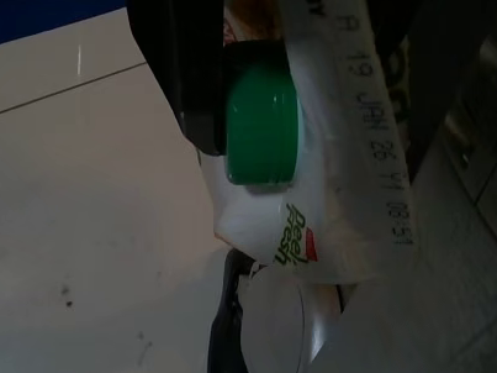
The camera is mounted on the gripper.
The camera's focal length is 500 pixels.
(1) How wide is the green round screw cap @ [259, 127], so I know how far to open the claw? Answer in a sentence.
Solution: A grasp on the green round screw cap @ [259, 127] requires a jaw opening of about 0.5 inches.
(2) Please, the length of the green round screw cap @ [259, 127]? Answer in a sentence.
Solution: A ruler laid along the green round screw cap @ [259, 127] would read about 0.8 inches.
